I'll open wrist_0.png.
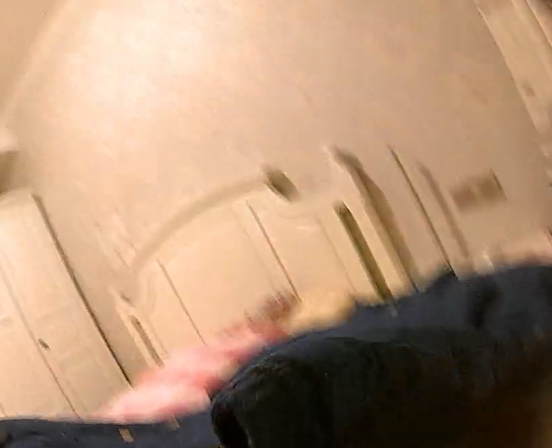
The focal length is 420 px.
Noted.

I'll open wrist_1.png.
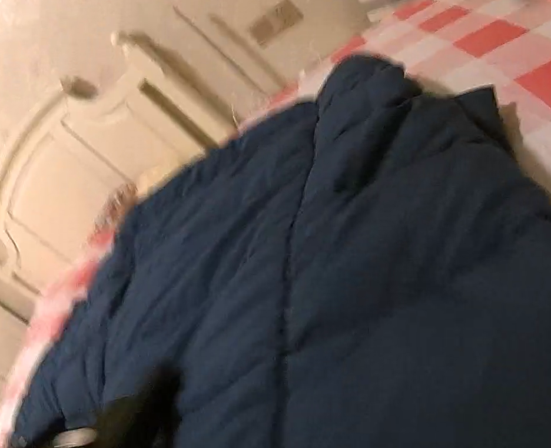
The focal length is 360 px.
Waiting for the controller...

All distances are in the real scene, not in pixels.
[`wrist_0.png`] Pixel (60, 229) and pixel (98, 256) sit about 0.41 m from each other.
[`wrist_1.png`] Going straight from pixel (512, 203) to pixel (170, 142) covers 1.29 m.
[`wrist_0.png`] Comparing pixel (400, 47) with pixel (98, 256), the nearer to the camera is pixel (400, 47).
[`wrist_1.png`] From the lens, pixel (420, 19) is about 0.36 m away.
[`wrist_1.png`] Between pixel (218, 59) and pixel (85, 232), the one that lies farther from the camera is pixel (85, 232).
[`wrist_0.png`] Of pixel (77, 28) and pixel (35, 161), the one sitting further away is pixel (35, 161).
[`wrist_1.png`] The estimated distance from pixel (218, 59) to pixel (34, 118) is 0.75 m.
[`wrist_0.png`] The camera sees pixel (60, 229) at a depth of 2.47 m.
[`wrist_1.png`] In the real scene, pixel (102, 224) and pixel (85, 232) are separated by 0.51 m, point to point.
